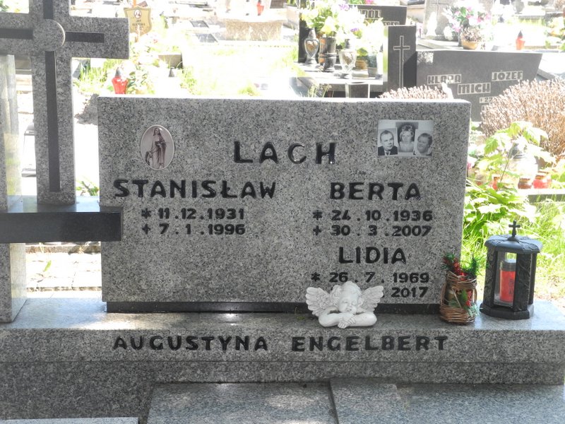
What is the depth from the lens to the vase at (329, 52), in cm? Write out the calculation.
Edge pixels: (328, 36), (329, 72)
Physical size parallel to the image plane: about 30.2 cm
Size in the image = sqrt((329 - 328)^2 + (72 - 36)^2) = 36 px
Focal length: about 1000 px
Distance = focal length * physical size / size in the image = 1000 * 30.2 / 36 = 838.9 cm
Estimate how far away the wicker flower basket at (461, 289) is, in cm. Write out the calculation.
Edge pixels: (453, 254), (452, 323)
Physical size parallel to the image plane: about 18.7 cm
Size in the image = sqrt((453 - 452)^2 + (323 - 254)^2) = 69 px
Distance = focal length * physical size / size in the image = 1000 * 18.7 / 69 = 271.0 cm
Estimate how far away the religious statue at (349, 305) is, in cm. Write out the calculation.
Edge pixels: (305, 302), (383, 296)
Physical size parallel to the image plane: about 21.2 cm
Size in the image = sqrt((383 - 305)^2 + (302 - 296)^2) = 78 px
Distance = focal length * physical size / size in the image = 1000 * 21.2 / 78 = 271.8 cm
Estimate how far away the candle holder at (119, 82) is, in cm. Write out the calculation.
Edge pixels: (118, 67), (118, 94)
Physical size parallel to the image plane: about 18.5 cm
Size in the image = 94 - 67 = 27 px
Distance = focal length * physical size / size in the image = 1000 * 18.5 / 27 = 685.2 cm
